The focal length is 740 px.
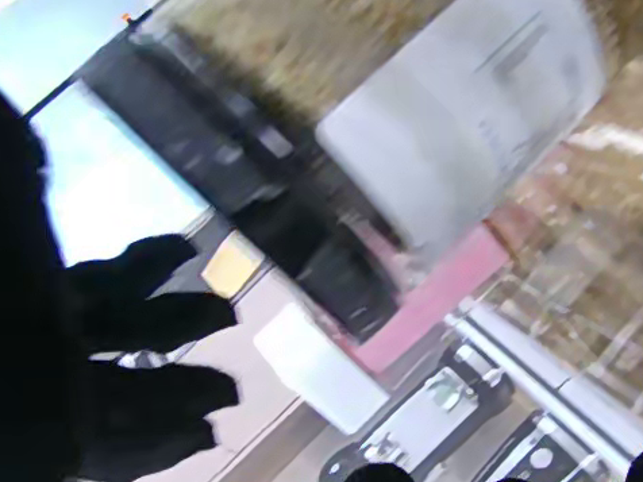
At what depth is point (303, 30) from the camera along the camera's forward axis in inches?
5.59

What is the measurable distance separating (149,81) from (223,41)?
0.052ft

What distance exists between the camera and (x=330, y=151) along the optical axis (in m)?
0.139

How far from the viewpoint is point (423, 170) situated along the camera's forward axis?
14.0cm

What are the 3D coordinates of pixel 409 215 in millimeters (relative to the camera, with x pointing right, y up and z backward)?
(18, 5, -143)

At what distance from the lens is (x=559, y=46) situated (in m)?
0.141

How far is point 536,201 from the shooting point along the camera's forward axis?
28.8 centimetres

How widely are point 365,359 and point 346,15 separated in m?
0.285

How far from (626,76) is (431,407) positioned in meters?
0.666

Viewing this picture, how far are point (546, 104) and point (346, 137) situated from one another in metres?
0.041

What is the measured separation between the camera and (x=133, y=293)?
0.958ft

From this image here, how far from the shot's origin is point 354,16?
14.1 cm

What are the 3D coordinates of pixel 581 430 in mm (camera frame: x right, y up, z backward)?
(251, -182, -672)

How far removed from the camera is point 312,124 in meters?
0.139

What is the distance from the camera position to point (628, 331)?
0.324 metres

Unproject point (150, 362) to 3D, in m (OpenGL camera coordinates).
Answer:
(-0.060, -0.045, -0.286)
